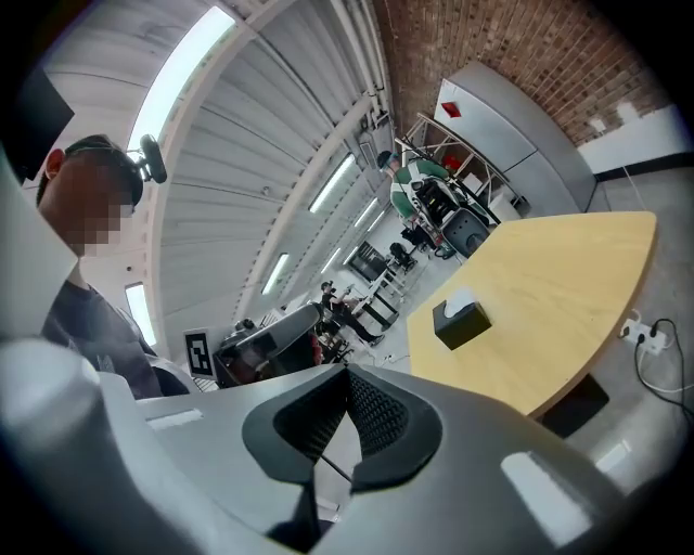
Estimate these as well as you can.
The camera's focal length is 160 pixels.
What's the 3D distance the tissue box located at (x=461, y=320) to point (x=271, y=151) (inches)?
95.1 in.
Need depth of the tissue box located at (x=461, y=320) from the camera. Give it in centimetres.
30.7 cm.
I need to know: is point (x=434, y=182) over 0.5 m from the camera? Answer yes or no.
Yes.
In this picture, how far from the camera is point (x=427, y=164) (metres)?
1.170 m.
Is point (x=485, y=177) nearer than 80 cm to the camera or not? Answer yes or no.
No.
